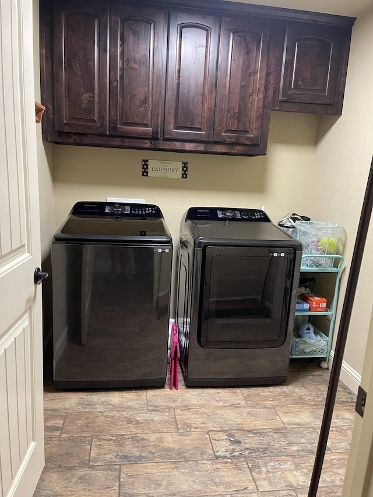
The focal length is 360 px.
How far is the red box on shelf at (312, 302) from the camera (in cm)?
243.0
